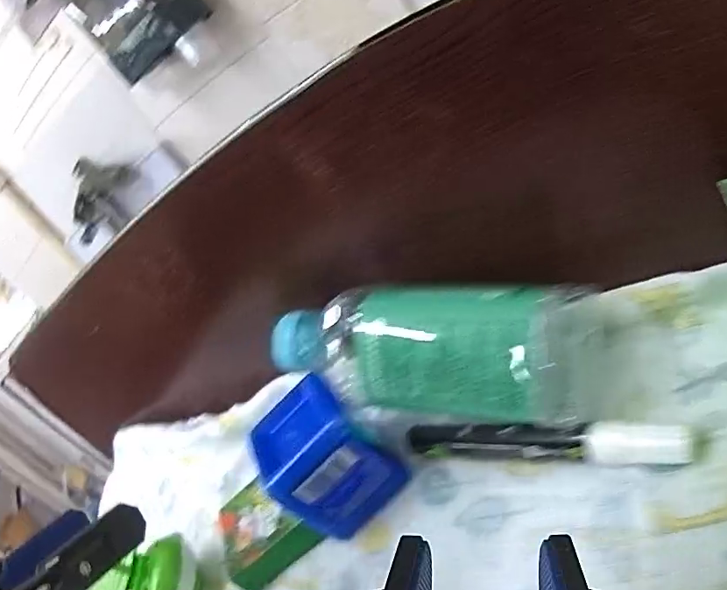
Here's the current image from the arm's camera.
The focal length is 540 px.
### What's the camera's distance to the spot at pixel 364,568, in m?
About 0.227 m from the camera.

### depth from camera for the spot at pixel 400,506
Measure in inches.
I'd say 9.5 in.

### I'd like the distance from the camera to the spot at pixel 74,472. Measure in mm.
Looks like 2059 mm.

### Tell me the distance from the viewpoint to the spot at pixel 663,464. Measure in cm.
Roughly 17.0 cm.

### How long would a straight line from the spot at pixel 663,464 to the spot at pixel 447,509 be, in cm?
I'd say 9.8 cm.

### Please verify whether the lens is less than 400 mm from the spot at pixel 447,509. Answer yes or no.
yes

